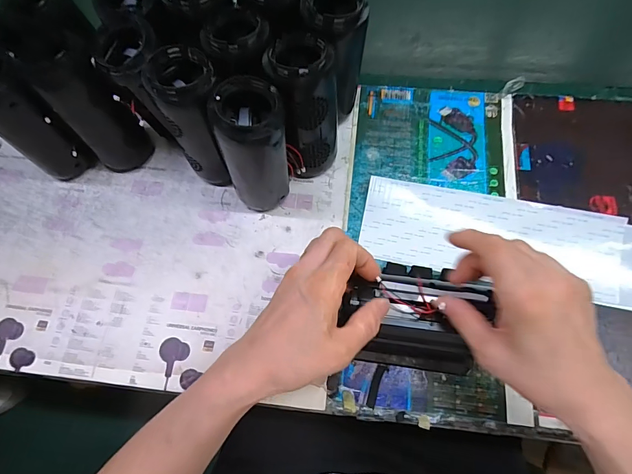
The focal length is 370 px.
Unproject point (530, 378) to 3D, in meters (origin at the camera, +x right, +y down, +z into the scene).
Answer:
(0.140, 0.093, 0.242)

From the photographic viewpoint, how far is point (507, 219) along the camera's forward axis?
0.396m

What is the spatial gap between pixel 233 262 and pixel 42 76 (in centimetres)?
24.4

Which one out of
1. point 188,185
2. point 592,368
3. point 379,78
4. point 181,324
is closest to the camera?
point 592,368

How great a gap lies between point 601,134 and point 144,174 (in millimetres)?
550

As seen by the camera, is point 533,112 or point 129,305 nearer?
point 129,305

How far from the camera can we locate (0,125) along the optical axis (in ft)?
1.179

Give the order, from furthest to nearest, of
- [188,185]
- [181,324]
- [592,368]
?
1. [188,185]
2. [181,324]
3. [592,368]

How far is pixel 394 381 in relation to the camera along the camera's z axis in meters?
0.351

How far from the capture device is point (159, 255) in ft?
1.346

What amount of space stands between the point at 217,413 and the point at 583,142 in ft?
1.596

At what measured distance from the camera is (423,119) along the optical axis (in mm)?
460

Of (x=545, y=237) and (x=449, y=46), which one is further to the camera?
(x=449, y=46)

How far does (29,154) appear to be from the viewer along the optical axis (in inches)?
15.85

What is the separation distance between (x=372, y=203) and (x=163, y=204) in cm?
24.1

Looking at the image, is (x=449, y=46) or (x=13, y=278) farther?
(x=449, y=46)

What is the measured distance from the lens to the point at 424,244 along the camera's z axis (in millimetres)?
396

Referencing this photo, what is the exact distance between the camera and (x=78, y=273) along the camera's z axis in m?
0.404

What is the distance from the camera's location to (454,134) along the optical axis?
0.450 m

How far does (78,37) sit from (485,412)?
0.508m

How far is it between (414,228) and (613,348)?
220mm

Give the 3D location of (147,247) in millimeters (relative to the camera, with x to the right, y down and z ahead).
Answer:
(-189, 11, 414)

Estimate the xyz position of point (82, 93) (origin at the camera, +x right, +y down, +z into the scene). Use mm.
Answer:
(-225, -138, 355)
